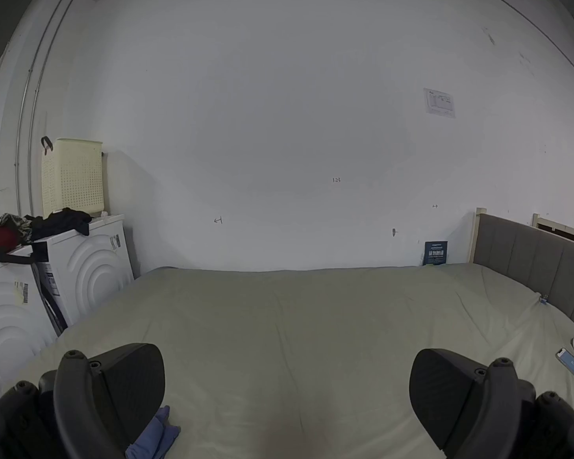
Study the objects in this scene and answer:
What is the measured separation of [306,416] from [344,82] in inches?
54.31

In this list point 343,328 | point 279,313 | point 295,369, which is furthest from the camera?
point 279,313

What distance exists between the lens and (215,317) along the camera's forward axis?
708 mm

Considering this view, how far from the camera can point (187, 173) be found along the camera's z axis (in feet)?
3.774

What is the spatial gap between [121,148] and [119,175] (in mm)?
178

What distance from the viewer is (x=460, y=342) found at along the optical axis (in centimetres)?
47.1

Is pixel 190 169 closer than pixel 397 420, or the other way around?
pixel 397 420

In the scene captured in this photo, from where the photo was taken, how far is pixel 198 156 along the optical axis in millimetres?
1129

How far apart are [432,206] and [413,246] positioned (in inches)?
10.45

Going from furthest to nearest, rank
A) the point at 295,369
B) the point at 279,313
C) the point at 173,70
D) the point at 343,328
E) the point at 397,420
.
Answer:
the point at 173,70, the point at 279,313, the point at 343,328, the point at 295,369, the point at 397,420

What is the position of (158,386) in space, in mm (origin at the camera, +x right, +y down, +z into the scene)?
(-58, 68, 71)

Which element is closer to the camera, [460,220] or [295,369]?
[295,369]

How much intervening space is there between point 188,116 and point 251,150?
1.419ft

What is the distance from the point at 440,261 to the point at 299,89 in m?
1.304

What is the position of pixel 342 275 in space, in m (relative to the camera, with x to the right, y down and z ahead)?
(0.266, 0.219, 1.034)

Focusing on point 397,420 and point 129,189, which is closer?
point 397,420

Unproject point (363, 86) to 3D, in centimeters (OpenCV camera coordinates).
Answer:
(41.2, -78.8, 101.6)

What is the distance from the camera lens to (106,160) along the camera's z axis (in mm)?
1143

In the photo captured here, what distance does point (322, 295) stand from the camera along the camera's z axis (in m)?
0.854

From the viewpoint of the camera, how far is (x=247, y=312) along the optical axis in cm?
74.1

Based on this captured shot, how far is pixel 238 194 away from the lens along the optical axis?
45.74 inches

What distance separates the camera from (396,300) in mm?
761

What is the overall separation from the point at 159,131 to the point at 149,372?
140.0 cm
